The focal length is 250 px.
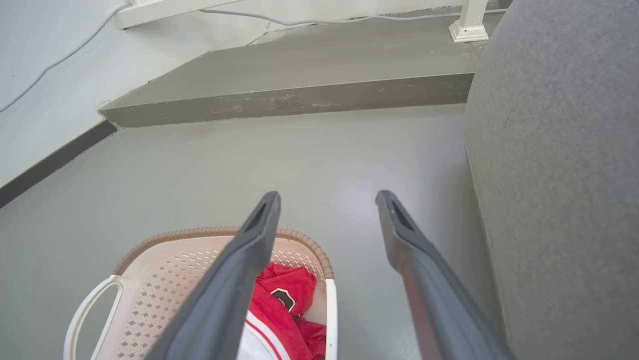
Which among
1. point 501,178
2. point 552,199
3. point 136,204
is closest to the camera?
point 552,199

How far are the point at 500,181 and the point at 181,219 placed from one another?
0.548 metres

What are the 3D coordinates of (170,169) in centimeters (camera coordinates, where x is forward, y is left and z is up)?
(60.6, 36.8, 2.3)

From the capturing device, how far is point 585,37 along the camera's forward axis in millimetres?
154

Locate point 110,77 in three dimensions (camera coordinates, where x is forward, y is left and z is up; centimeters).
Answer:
(67.6, 59.6, 29.0)

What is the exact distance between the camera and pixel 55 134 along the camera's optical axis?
67.3 centimetres

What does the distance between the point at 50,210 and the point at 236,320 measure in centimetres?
89.2

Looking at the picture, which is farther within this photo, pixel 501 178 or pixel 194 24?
pixel 194 24

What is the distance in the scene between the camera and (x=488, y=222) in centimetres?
26.5

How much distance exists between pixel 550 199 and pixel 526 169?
0.117ft

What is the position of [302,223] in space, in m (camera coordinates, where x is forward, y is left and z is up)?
(0.449, 0.030, -0.082)

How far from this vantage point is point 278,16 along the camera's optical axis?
74.5 cm

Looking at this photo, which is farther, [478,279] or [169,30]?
[169,30]

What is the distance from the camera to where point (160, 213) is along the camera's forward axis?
1.749ft

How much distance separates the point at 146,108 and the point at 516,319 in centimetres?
87.3

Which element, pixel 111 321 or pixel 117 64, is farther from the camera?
pixel 117 64

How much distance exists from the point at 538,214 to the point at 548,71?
0.357 feet

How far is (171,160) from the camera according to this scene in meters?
0.626

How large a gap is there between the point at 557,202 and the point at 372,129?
0.405 metres

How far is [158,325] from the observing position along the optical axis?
13.26 inches

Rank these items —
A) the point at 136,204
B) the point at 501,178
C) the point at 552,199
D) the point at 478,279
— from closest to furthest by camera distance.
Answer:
1. the point at 552,199
2. the point at 501,178
3. the point at 478,279
4. the point at 136,204

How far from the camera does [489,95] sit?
10.46 inches

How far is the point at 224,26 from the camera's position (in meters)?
0.771
